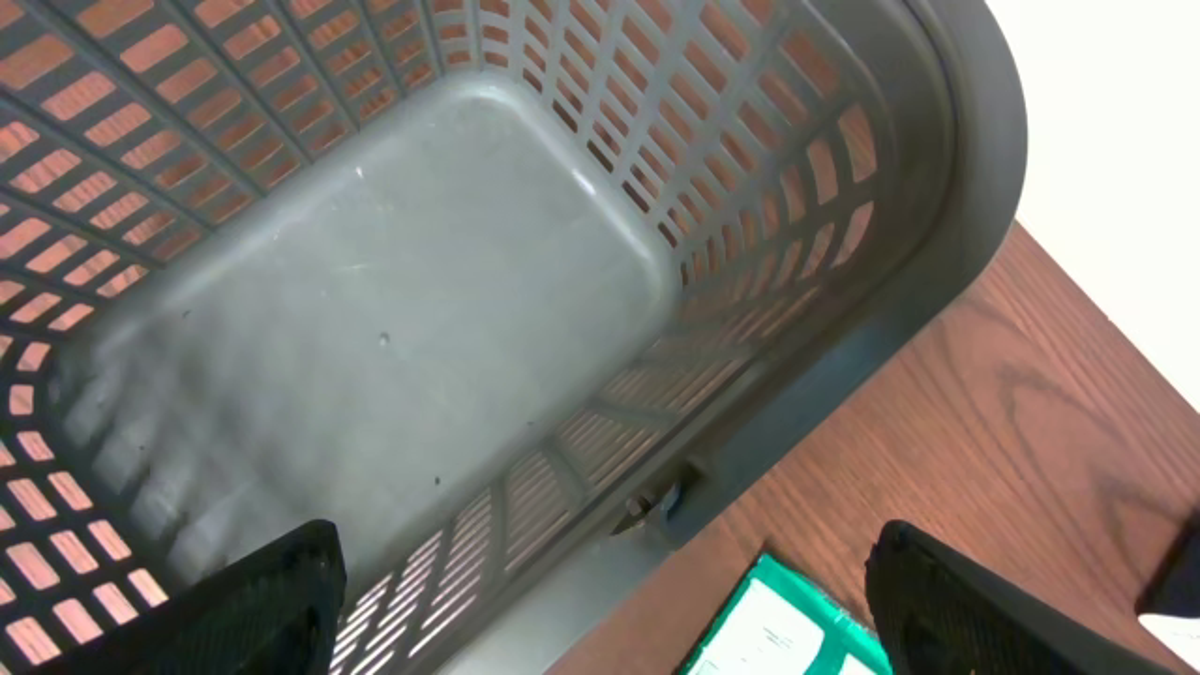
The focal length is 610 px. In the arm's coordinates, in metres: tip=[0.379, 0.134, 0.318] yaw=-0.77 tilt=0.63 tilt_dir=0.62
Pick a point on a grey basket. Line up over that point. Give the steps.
Grey basket: pixel (426, 338)
Where the gripper would land: (539, 465)
Error right in the picture ≈ -0.077 m
Error up in the picture ≈ 0.083 m
Picture right, in the arm's axes = (cos(yaw), sin(yaw)) = (cos(-0.77), sin(-0.77)) = (0.718, -0.696)
Picture up, in the arm's axes = (-sin(yaw), cos(yaw)) = (0.696, 0.718)
Move = error right × picture right + error up × picture up = -0.077 × (0.718, -0.696) + 0.083 × (0.696, 0.718) = (0.002, 0.113) m
Target = tip + move = (0.379, 0.134) + (0.002, 0.113) = (0.381, 0.247) m
Length of the move = √(0.002² + 0.113²) = 0.113 m
Lined up to begin with (within 0.02 m)? 0.113 ≥ 0.02, so no
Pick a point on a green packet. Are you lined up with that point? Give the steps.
Green packet: pixel (780, 630)
Where the gripper would land: (539, 465)
Error right in the picture ≈ 0.164 m
Error up in the picture ≈ -0.109 m
Picture right, in the arm's axes = (cos(yaw), sin(yaw)) = (cos(-0.77), sin(-0.77)) = (0.718, -0.696)
Picture up, in the arm's axes = (-sin(yaw), cos(yaw)) = (0.696, 0.718)
Move = error right × picture right + error up × picture up = 0.164 × (0.718, -0.696) + (-0.109) × (0.696, 0.718) = (0.042, -0.192) m
Target = tip + move = (0.379, 0.134) + (0.042, -0.192) = (0.421, -0.058) m
Length of the move = √(0.042² + (-0.192)²) = 0.197 m
Lined up (within 0.02 m)? 0.197 ≥ 0.02, so no
